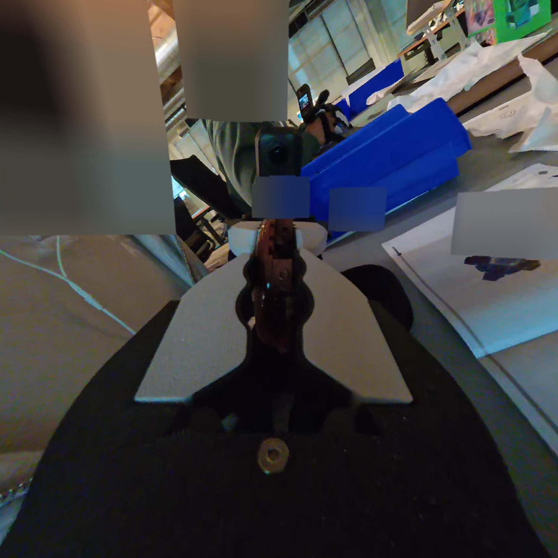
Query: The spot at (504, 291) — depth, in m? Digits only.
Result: 0.192
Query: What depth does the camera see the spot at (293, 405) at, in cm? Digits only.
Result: 22.5
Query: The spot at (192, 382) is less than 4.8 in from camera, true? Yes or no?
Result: yes
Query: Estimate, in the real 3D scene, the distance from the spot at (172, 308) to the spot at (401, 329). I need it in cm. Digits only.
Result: 7.6
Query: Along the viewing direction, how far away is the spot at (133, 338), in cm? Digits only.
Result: 7.8
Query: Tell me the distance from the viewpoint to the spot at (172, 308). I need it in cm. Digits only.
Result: 9.0
